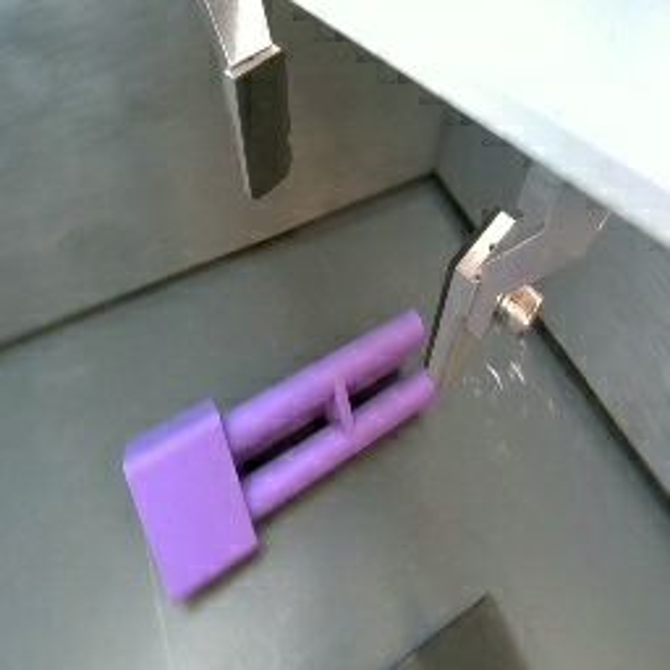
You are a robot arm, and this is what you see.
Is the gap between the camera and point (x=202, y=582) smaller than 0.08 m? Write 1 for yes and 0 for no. 0
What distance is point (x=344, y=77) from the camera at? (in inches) approximately 11.2 in
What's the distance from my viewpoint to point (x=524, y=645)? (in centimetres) approximately 18.9 cm
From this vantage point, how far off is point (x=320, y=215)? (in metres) approximately 0.295 m
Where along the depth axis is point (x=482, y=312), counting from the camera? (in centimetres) approximately 11.1 cm
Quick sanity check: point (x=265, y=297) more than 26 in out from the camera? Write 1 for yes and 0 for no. 0
